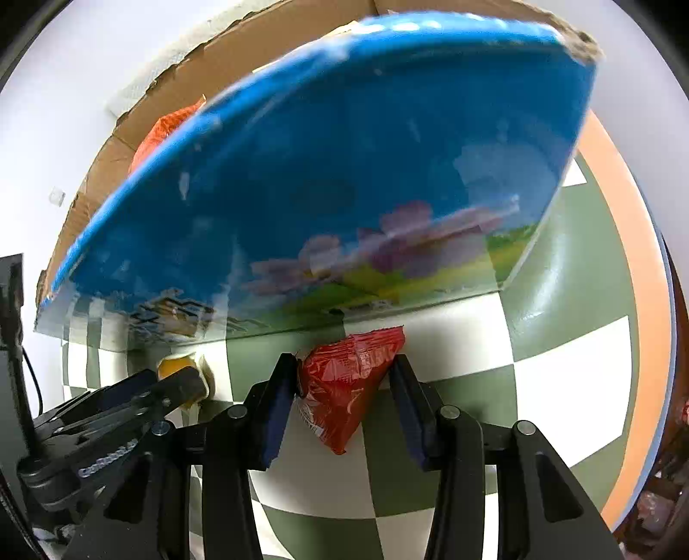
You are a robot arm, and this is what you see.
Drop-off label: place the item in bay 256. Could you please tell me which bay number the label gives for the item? Bay 256
Tell me the distance from the viewpoint to the spot at pixel column 145, row 154. The depth is 13.3 cm.
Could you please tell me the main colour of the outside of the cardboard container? Blue
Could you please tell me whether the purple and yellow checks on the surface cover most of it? The checks are actually green and white.
How far away from the viewer does the spot at pixel column 464, row 390 sit? That's 10.5 cm.
Please tell me the depth of the red packet at column 345, row 379 as seen from the camera. About 9.7 cm.
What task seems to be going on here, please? Picking up a small wrapped packet
What's the range from the camera to the spot at pixel column 397, row 450? The spot at pixel column 397, row 450 sits about 11.2 cm away.
